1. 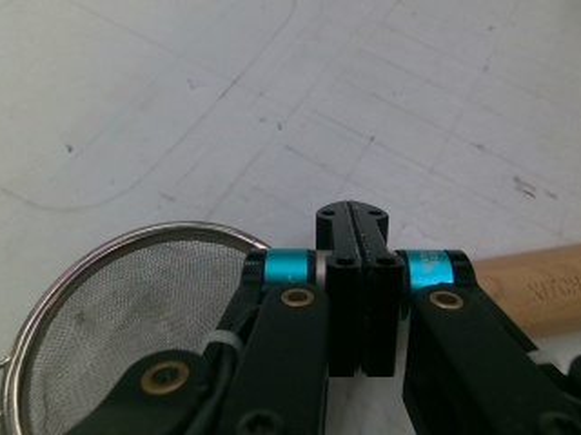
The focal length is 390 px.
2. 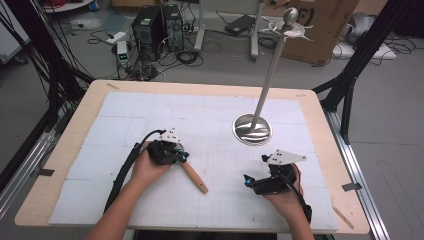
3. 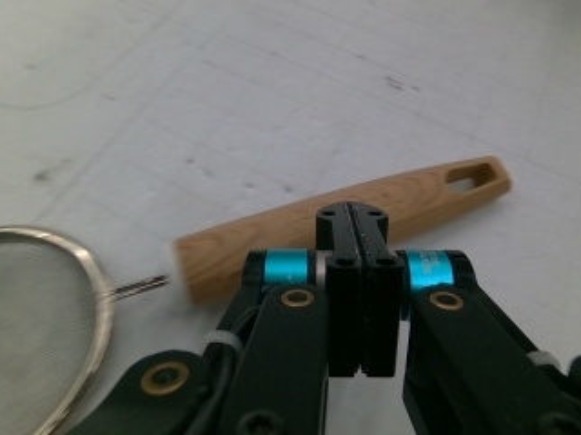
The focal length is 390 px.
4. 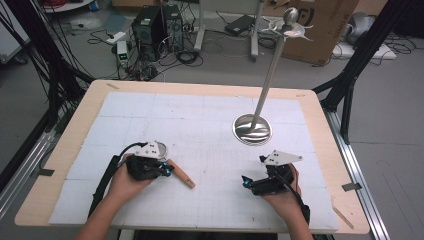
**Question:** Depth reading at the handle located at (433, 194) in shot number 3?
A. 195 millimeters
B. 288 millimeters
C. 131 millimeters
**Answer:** C

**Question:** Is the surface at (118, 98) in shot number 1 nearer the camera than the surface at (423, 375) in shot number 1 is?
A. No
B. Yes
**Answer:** A

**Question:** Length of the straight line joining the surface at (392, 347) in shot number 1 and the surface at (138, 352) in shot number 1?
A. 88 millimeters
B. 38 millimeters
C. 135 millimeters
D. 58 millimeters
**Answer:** D

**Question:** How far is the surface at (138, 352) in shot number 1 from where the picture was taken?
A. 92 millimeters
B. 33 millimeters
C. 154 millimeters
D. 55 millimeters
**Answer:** A

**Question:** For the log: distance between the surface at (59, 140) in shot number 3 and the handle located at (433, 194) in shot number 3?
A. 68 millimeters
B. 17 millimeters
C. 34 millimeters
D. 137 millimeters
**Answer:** D

